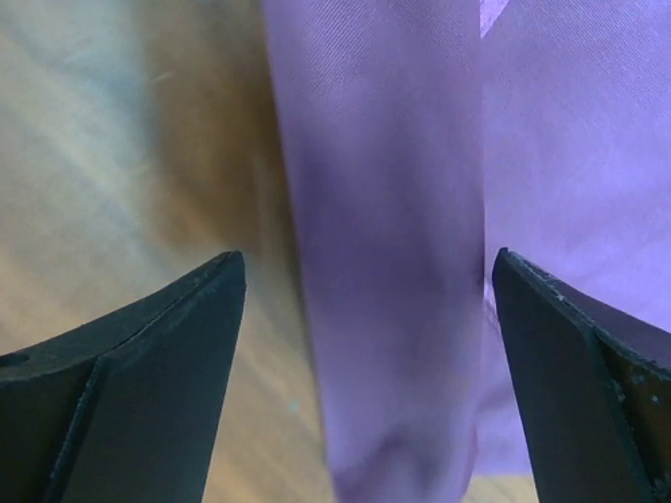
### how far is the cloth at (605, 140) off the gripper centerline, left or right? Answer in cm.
7.6 centimeters right

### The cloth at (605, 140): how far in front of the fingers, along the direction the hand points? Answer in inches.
1.6 inches

